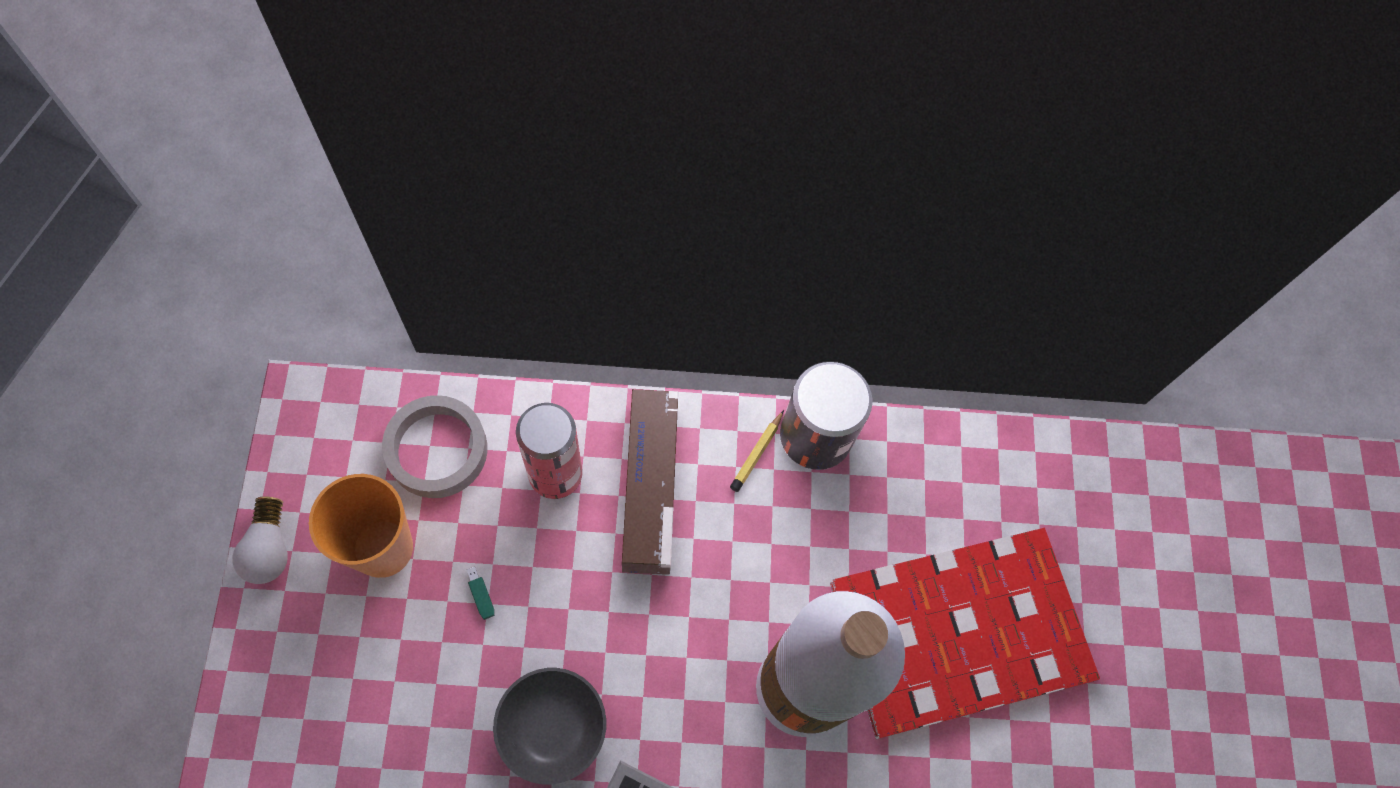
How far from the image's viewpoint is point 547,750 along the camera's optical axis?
3.347 ft

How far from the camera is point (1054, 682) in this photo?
1.054 meters

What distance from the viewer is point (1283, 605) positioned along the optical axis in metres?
1.109

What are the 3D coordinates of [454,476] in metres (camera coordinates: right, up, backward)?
(-0.236, -0.079, -1.087)

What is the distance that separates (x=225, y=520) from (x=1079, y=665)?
4.209 feet

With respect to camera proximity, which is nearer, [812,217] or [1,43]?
[812,217]

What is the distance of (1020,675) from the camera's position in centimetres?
105.5

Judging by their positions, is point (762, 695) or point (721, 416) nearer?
point (762, 695)

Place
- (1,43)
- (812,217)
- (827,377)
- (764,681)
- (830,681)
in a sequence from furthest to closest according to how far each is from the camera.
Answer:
(1,43)
(812,217)
(827,377)
(764,681)
(830,681)

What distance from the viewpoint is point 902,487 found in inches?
44.58

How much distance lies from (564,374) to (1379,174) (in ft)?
3.827

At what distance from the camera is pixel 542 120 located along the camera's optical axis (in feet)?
4.034

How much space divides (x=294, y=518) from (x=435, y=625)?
0.175m

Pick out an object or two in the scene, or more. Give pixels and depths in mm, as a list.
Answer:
- bulb (262, 544): 1033 mm
- box (650, 482): 1077 mm

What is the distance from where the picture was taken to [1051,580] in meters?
1.090

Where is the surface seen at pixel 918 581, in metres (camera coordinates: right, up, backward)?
(0.209, -0.179, -1.082)

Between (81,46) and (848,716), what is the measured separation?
6.262ft

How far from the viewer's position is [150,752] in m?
1.616
